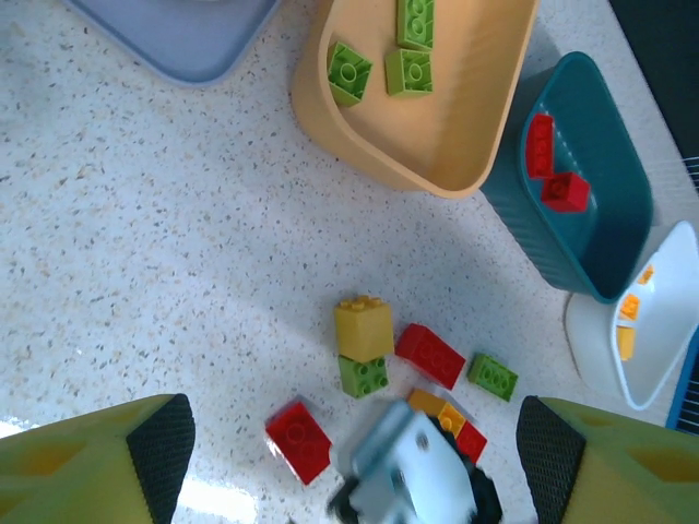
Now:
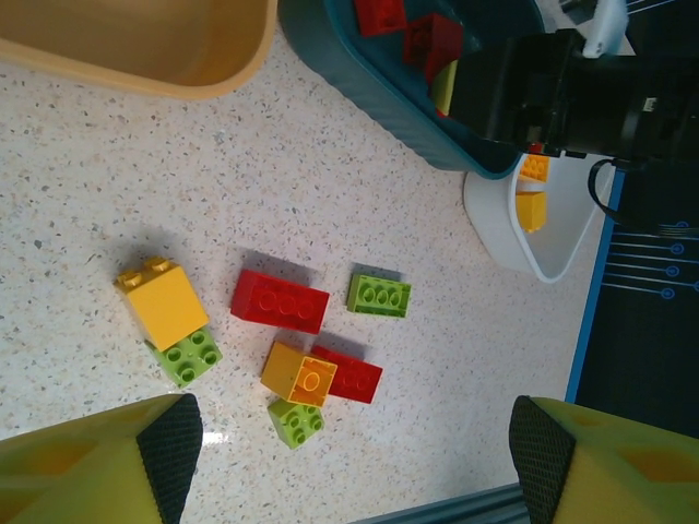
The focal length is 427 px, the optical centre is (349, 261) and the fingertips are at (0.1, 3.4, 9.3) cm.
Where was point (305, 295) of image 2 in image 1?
[450, 356]
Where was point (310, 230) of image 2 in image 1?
[456, 308]
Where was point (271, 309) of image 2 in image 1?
[427, 358]
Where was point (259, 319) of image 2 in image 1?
[418, 363]
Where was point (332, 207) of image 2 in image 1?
[474, 295]
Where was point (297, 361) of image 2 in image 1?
[440, 404]
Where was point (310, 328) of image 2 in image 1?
[447, 383]
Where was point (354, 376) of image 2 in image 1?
[466, 438]
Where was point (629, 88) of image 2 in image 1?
out of view
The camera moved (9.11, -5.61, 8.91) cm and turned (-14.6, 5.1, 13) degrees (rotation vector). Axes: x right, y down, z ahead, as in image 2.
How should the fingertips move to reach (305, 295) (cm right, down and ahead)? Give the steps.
Same point in image 1: (450, 356)
Lens distortion: small
Without the rotation = (450, 356) rotated by (14.6, -5.1, -13) degrees = (415, 226)
Shift in x = 415 − 305 = 110 px
Pixels from centre = 415 − 349 = 66 px
Depth = (focal length × move right − pixels from centre × move ahead) ÷ shift = (427 × 9.11 − 66 × 8.91) ÷ 110 = (3889.97 − 588.06) ÷ 110 = 3301.91 ÷ 110 = 30.0 cm
Right of the camera = (x − centre x) × depth ÷ focal length = (305 − 349) × 30.0 ÷ 427 = -3.1 cm
Down from the camera = (y − centre y) × depth ÷ focal length = (295 − 261) × 30.0 ÷ 427 = 2.4 cm
From the fingertips = (right, down, depth) − fingertips = (-3.1, 2.4, 30.0) − (0.1, 3.4, 9.3) = (-3.2, -1.0, 20.7) cm
Would closing now pinch that exact spot? no
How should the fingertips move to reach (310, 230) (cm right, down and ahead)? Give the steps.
Same point in image 1: (456, 308)
Lens distortion: small
Without the rotation = (456, 308) rotated by (14.6, -5.1, -13) degrees = (413, 179)
Shift in x = 413 − 310 = 103 px
Pixels from centre = 413 − 349 = 64 px
Depth = (focal length × move right − pixels from centre × move ahead) ÷ shift = (427 × 9.11 − 64 × 8.91) ÷ 103 = (3889.97 − 570.24) ÷ 103 = 3319.73 ÷ 103 = 32.2 cm
Right of the camera = (x − centre x) × depth ÷ focal length = (310 − 349) × 32.2 ÷ 427 = -2.9 cm
Down from the camera = (y − centre y) × depth ÷ focal length = (230 − 261) × 32.2 ÷ 427 = -2.3 cm
From the fingertips = (right, down, depth) − fingertips = (-2.9, -2.3, 32.2) − (0.1, 3.4, 9.3) = (-3.0, -5.7, 22.9) cm
Would closing now pinch that exact spot? no
